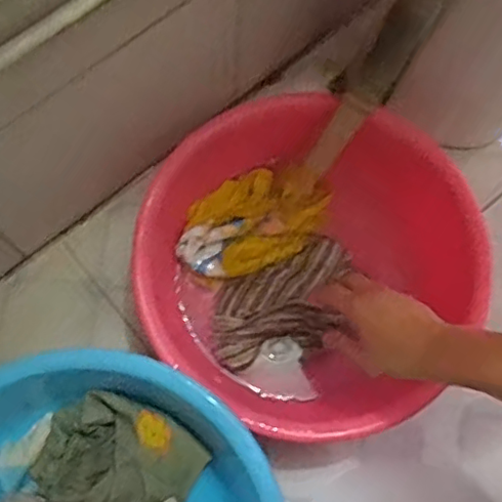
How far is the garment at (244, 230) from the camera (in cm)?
69.9
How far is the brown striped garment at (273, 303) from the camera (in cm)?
66.3
